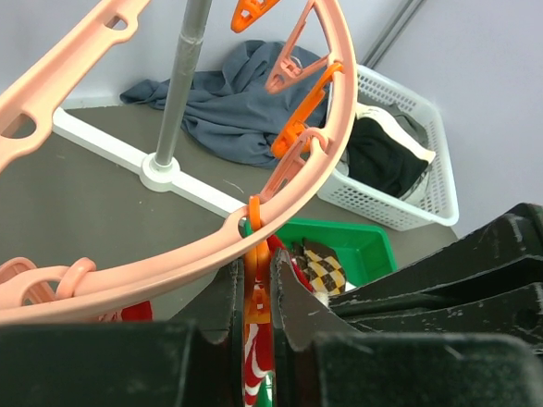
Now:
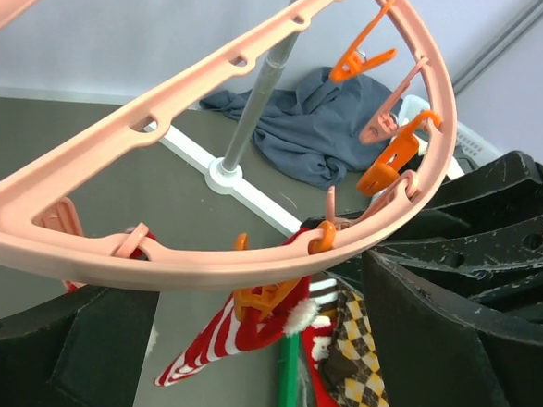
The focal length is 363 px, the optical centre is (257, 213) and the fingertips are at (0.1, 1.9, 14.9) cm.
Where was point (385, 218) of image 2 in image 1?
[308, 178]
